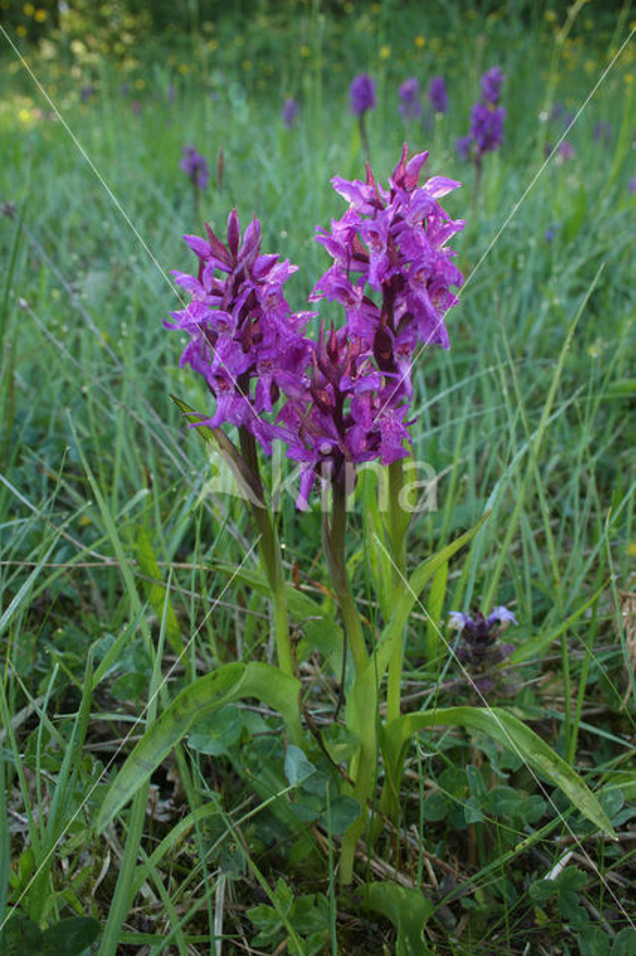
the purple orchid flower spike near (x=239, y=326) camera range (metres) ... 0.381
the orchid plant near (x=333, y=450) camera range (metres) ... 0.390
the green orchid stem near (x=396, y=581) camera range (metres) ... 0.422
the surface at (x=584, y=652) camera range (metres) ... 0.557
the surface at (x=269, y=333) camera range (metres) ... 0.379
